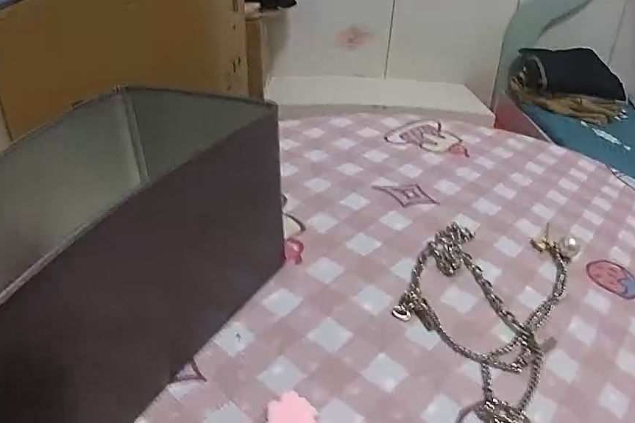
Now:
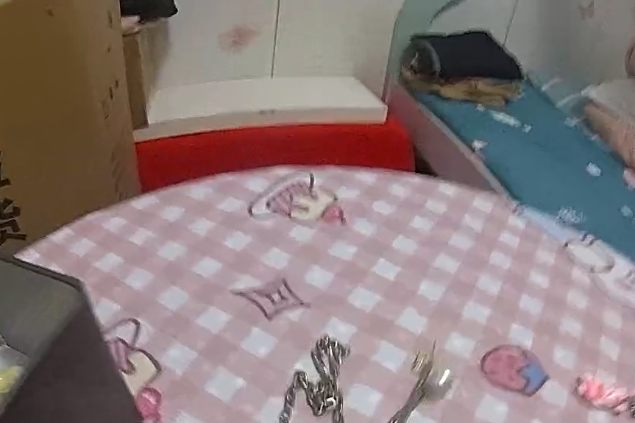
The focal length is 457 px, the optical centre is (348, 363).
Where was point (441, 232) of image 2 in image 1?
[551, 176]
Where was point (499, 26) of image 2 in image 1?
[604, 46]
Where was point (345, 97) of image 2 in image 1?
[455, 102]
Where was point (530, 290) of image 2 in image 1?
[628, 228]
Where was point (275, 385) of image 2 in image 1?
[409, 250]
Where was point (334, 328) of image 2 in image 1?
[461, 220]
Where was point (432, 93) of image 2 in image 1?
[538, 106]
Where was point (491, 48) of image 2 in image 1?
[596, 66]
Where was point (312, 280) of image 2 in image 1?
[441, 188]
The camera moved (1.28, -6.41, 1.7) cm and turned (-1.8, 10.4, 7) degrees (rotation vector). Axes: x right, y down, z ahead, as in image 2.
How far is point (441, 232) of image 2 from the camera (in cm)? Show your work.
Match in image 1: (551, 176)
Lens distortion: too large to triangulate
Depth by eye ≈ 24.7 cm
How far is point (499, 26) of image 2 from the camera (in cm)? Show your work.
Match in image 1: (604, 46)
Lens distortion: too large to triangulate
Depth by eye ≈ 119.0 cm
